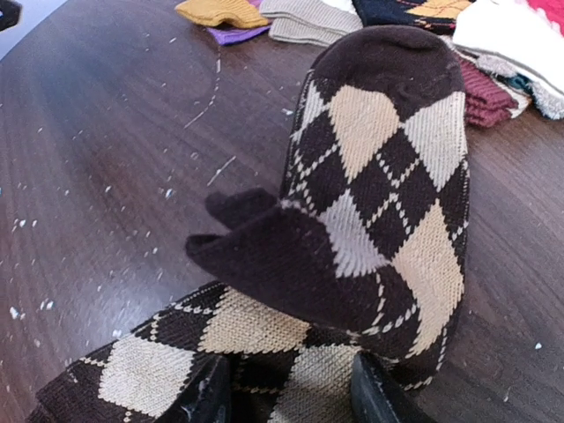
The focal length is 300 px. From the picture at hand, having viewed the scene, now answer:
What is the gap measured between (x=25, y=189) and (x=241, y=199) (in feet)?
0.534

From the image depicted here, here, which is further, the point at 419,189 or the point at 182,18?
the point at 182,18

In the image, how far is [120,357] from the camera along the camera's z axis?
0.313 feet

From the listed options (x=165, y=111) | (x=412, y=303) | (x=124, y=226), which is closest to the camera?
(x=412, y=303)

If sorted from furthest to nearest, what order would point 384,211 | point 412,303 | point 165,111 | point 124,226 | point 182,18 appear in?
point 182,18
point 165,111
point 124,226
point 384,211
point 412,303

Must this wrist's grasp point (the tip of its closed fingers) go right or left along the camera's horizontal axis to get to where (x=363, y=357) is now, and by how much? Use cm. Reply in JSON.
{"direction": "right", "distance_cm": 2.3}

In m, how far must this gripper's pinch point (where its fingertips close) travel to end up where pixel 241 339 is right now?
0.020

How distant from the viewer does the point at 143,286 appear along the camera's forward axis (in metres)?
0.118

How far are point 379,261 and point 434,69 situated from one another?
0.090 m

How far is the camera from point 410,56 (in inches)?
4.60

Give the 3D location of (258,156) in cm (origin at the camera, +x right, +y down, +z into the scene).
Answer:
(-1.2, -2.4, 13.5)

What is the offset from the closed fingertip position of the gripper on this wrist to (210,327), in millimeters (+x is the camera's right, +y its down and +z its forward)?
(-27, -15, 2)

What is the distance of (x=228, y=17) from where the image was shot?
16.1 cm

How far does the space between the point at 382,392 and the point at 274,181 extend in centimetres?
9.2

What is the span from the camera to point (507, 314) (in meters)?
0.094

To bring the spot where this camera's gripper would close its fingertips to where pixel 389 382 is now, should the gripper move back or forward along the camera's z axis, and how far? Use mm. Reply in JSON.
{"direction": "back", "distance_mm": 23}

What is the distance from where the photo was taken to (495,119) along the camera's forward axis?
0.109m

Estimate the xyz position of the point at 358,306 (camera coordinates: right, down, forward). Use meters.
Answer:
(0.020, 0.027, 0.078)

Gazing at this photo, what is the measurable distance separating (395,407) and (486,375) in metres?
0.062

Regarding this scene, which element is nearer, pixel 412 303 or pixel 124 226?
pixel 412 303

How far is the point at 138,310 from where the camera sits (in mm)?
114

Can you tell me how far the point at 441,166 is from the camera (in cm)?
10.8

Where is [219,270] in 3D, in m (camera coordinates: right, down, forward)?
(-0.018, 0.017, 0.081)

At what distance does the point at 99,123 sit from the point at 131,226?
85mm

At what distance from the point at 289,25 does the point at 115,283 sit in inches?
6.78

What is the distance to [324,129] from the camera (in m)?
0.120
